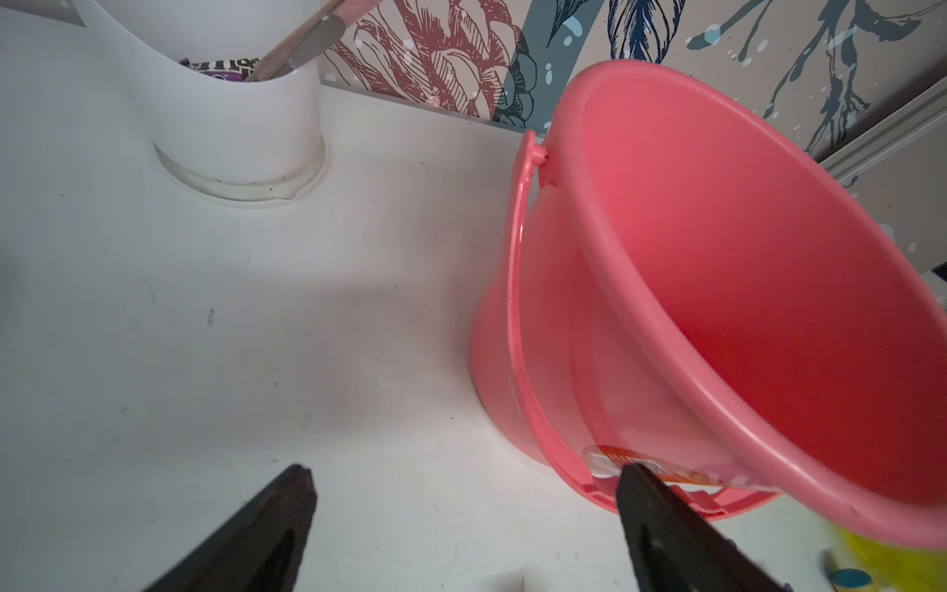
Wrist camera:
Operator: What's the approach-axis offset to the white cup from the fingertips?
(1) 8.8cm
(2) 16.0cm
Robot: (2) 16.0cm
Operator: In this picture, the white cup is left of the gripper or right?
(1) right
(2) left
Robot: (2) left
Operator: Based on the hand-eye camera, up or down to aim at the white cup?
(1) up
(2) down
Robot: (1) up
